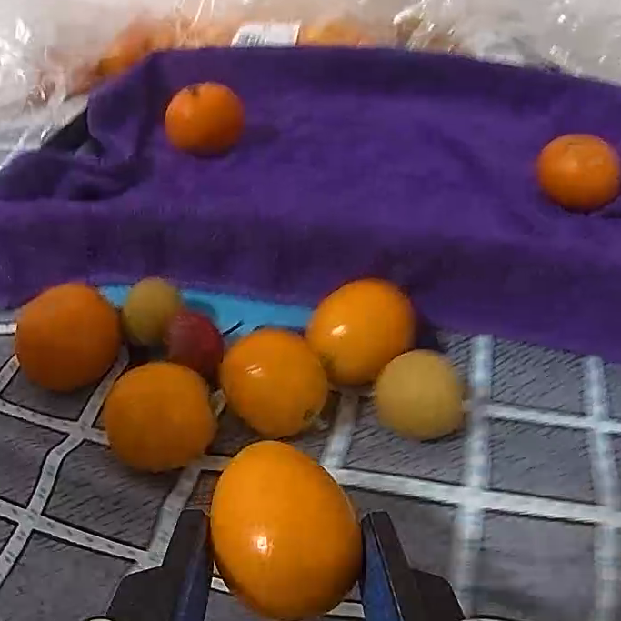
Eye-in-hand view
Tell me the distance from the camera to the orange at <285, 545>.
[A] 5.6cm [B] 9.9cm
B
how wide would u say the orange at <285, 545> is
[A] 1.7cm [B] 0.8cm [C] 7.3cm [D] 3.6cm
D
